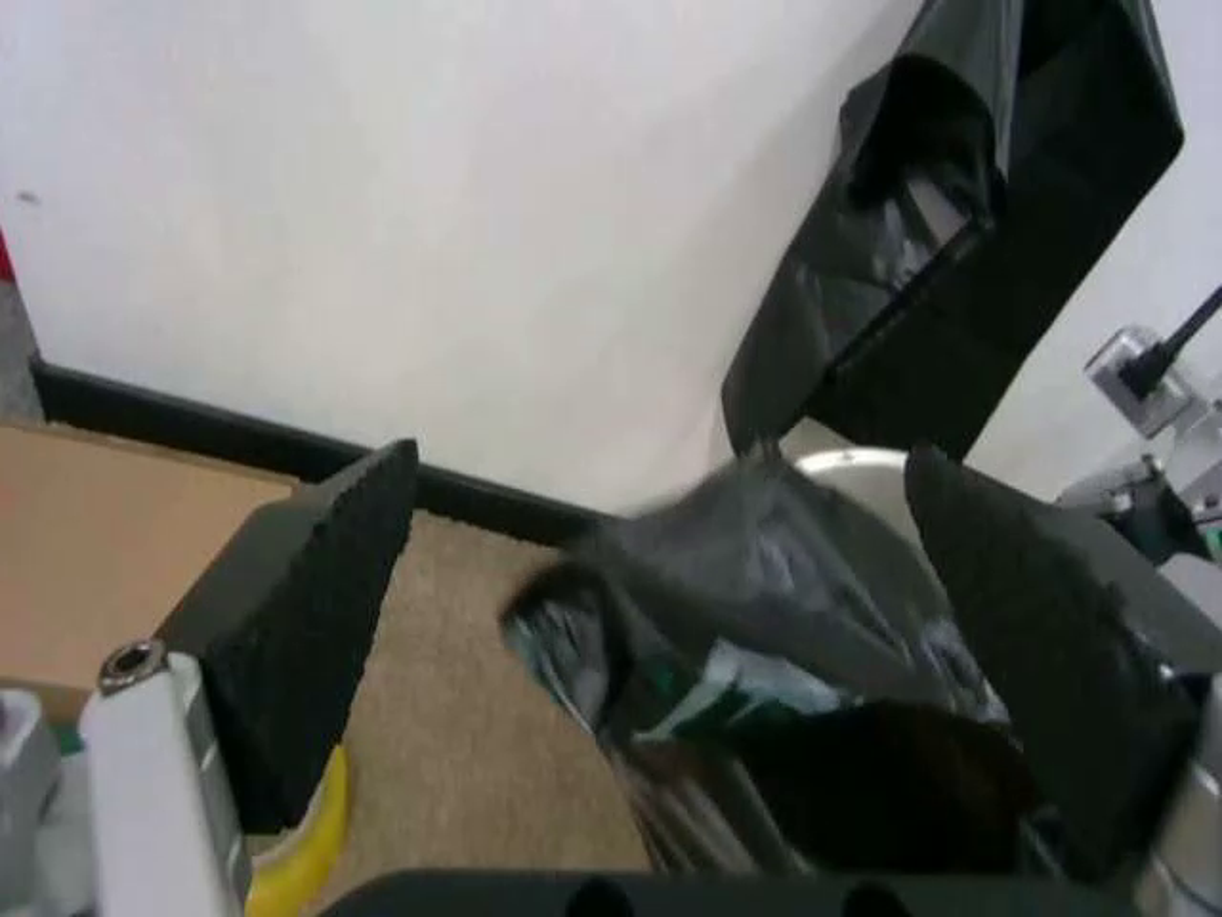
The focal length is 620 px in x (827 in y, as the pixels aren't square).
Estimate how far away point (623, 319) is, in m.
0.57
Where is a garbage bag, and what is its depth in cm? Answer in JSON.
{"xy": [1003, 148], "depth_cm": 38.0}
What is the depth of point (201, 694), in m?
0.07
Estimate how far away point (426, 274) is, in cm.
55.9
